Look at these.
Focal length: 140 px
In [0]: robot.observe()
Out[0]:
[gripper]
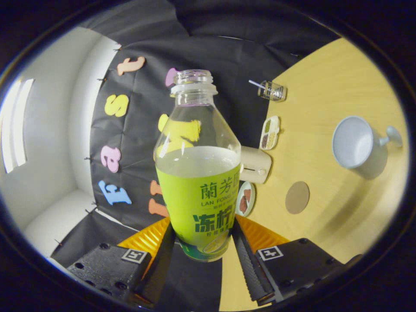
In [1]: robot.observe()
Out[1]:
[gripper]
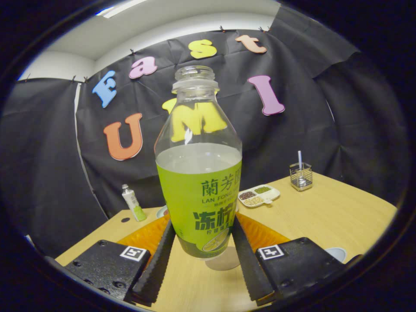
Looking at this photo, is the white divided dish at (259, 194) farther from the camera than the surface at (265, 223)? yes
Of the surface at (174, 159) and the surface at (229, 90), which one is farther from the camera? the surface at (229, 90)
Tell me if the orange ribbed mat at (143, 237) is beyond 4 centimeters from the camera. yes
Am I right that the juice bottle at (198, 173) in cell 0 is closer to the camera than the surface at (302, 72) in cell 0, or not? yes
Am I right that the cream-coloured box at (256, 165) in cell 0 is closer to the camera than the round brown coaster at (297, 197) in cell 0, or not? no
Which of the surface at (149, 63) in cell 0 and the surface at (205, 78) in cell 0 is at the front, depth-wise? the surface at (205, 78) in cell 0
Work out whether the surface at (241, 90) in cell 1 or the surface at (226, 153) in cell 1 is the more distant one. the surface at (241, 90) in cell 1
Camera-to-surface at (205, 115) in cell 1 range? approx. 8.5 centimeters
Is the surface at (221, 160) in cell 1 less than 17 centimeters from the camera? yes
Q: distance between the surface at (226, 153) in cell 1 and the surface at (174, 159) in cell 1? approx. 3.1 centimeters
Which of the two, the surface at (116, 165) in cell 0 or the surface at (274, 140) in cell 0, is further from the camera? the surface at (116, 165) in cell 0
